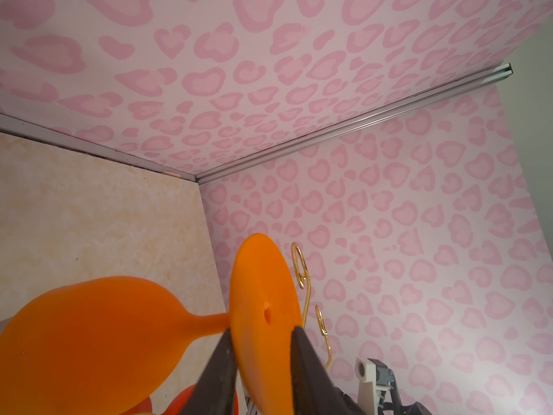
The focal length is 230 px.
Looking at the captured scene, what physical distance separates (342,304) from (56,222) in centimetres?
74.0

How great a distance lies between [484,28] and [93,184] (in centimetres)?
81.8

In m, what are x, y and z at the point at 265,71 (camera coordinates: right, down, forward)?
(-0.021, -0.224, 0.410)

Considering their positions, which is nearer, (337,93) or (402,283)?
(337,93)

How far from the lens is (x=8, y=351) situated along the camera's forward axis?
0.413 ft

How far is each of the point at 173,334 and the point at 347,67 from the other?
1.722 feet

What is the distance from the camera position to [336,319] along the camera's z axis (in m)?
0.762

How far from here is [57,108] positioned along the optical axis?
0.329m

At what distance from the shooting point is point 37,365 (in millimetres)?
118

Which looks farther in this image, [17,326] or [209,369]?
[17,326]

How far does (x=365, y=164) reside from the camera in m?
0.752

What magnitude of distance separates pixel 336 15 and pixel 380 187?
1.657 ft

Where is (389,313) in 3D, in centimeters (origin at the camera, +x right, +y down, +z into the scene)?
(34.5, 30.6, 73.7)

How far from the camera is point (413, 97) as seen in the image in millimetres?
705

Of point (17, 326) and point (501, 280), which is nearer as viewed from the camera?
point (17, 326)

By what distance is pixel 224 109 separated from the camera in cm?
47.6

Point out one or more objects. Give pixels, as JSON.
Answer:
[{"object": "hanging wine glass", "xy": [101, 341]}]

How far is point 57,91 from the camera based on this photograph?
0.300 m
